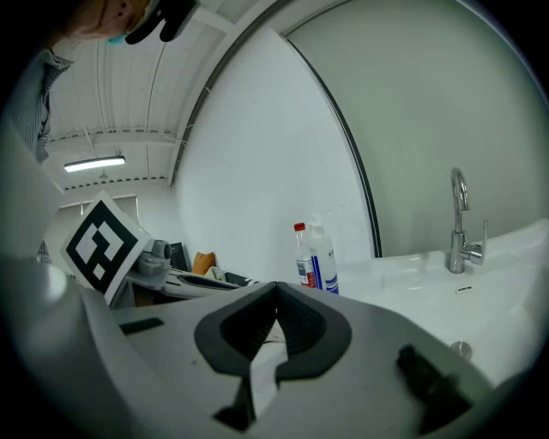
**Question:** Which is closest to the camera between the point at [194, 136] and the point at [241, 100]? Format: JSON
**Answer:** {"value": "point at [241, 100]"}

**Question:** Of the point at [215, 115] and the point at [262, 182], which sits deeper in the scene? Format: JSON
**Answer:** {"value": "point at [215, 115]"}

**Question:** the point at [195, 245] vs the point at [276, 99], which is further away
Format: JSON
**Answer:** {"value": "point at [195, 245]"}

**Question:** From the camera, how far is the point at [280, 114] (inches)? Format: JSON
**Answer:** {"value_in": 21.7}

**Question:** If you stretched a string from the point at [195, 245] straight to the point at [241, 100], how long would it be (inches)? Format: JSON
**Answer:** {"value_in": 86.0}

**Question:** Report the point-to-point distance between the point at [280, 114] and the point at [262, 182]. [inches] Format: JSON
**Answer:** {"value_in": 14.5}

